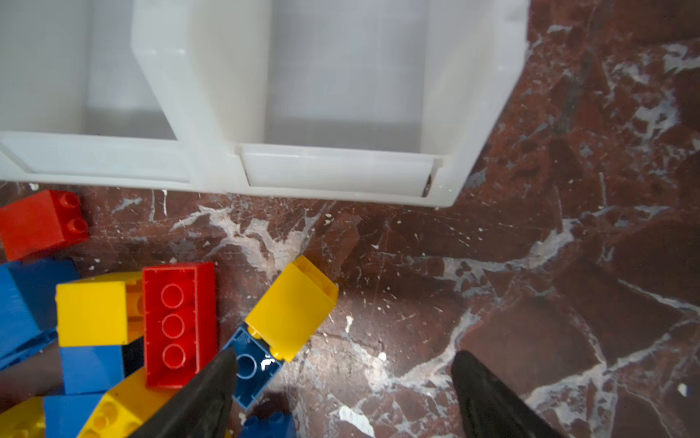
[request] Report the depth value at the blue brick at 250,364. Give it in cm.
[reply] I'd say 14cm.
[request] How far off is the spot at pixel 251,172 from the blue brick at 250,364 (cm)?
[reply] The distance is about 10cm.
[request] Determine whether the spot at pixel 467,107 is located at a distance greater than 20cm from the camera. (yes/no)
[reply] no
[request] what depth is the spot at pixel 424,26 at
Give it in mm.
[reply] The camera is 155mm from the spot at pixel 424,26.
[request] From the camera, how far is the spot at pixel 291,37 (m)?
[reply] 0.16m or so.
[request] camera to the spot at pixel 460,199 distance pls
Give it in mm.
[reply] Looks like 158mm.
